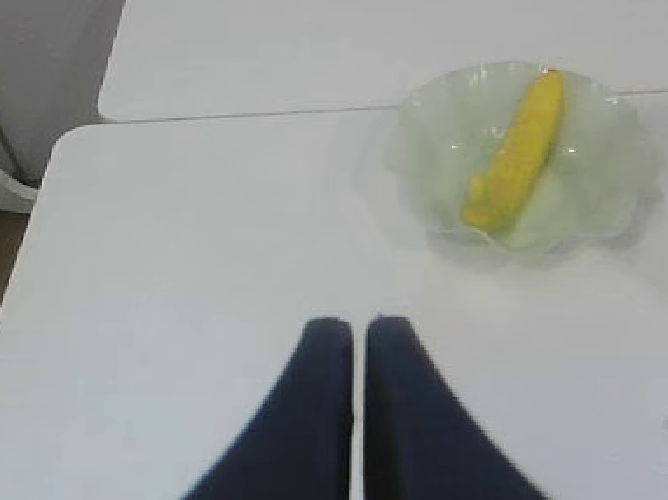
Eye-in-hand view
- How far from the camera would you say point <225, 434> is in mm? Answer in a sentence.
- I'd estimate 619 millimetres.
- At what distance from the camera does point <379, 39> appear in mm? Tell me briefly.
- 881 millimetres or so.
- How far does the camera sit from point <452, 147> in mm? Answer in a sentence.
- The depth is 753 millimetres.
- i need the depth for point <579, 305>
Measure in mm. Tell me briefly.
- Roughly 661 millimetres.
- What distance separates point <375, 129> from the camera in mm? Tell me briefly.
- Maybe 795 millimetres.
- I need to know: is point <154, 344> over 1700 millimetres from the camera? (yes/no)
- No
